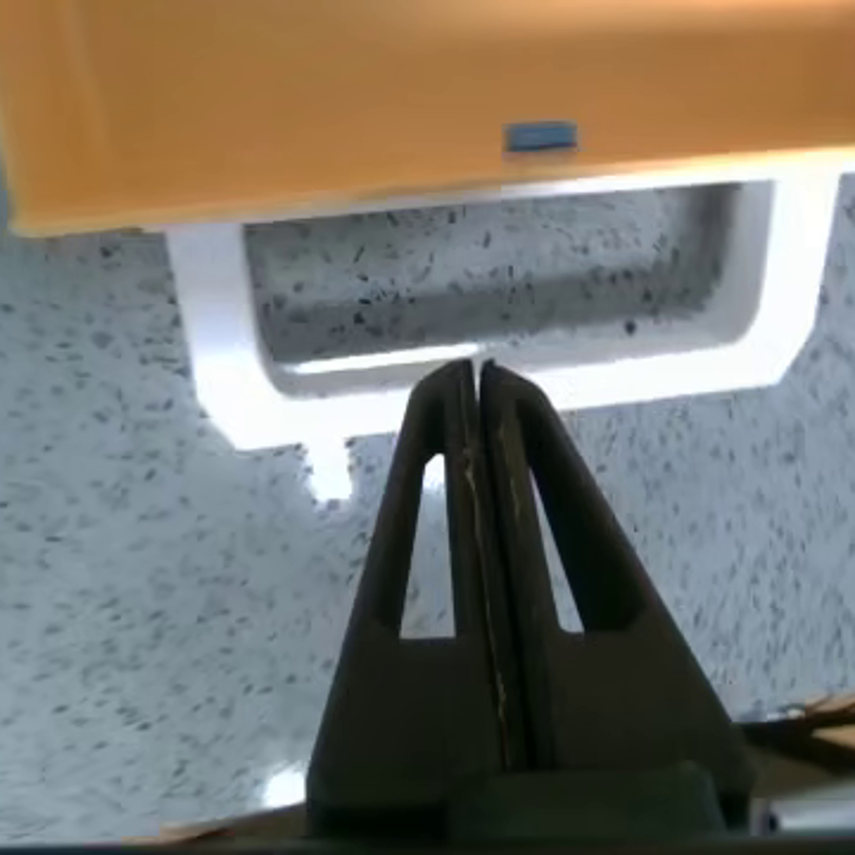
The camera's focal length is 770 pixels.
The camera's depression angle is 64 degrees.
